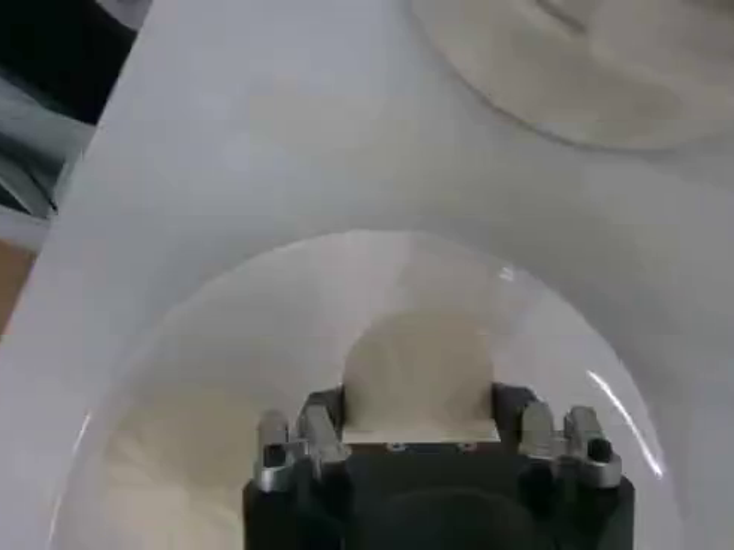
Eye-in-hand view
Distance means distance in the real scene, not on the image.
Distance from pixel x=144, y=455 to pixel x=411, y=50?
~27.2 cm
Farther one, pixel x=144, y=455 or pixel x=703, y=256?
Pixel x=703, y=256
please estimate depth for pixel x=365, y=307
~26.1 cm
